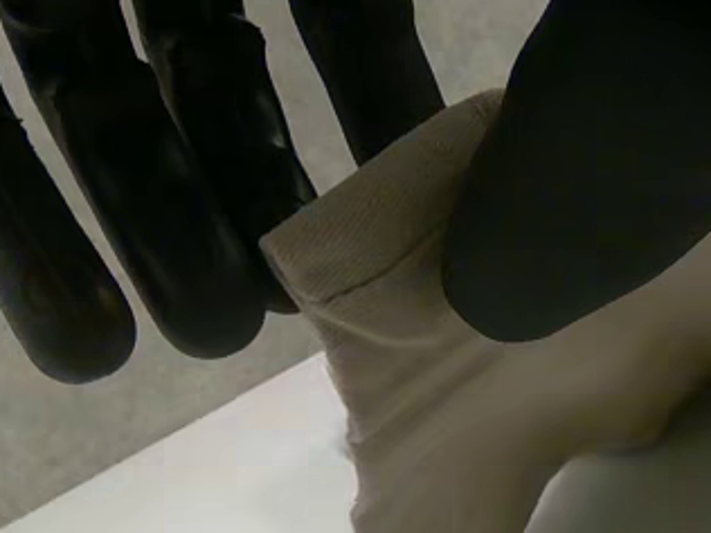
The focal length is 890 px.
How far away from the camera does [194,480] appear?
640 millimetres

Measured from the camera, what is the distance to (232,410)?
76.4 centimetres

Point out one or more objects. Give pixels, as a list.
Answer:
- leg hem [365,232]

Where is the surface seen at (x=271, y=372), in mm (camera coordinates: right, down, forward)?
(-78, 97, 802)

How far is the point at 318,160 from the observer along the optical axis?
80.9cm

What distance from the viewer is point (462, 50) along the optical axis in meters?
0.848

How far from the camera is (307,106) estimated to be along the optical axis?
80.0cm

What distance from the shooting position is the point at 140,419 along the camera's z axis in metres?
0.765

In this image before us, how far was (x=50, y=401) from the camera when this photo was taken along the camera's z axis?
0.738 metres

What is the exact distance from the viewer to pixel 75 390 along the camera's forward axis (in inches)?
29.30
